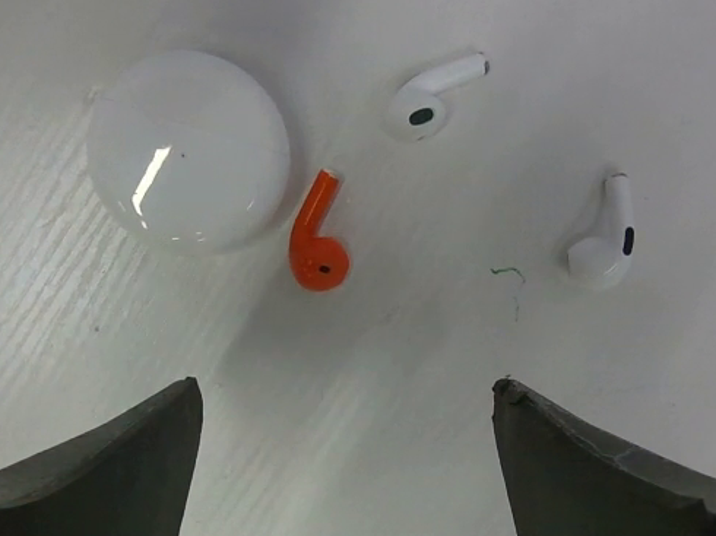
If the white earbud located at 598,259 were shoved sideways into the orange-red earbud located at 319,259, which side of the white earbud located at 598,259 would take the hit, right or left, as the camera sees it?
Left

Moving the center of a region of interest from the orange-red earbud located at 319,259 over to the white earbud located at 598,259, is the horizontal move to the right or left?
Right

